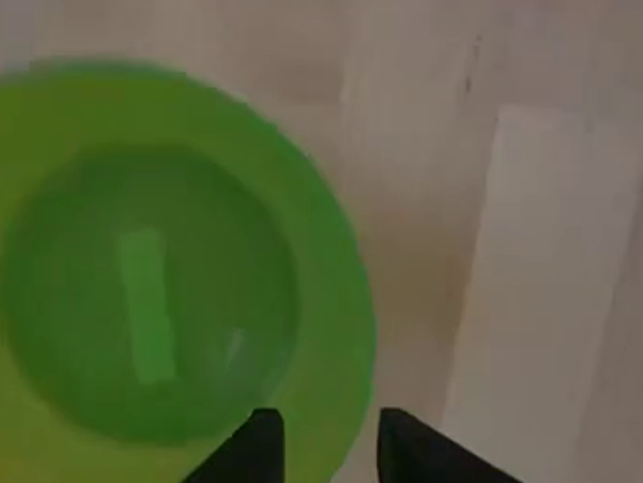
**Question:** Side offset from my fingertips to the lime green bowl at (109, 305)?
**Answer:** The arm's lateral step to align the jaws with the lime green bowl at (109, 305) is 5.9 cm to the left.

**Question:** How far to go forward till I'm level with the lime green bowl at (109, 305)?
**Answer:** To be level with the lime green bowl at (109, 305), the gripper must still advance 7.0 cm.

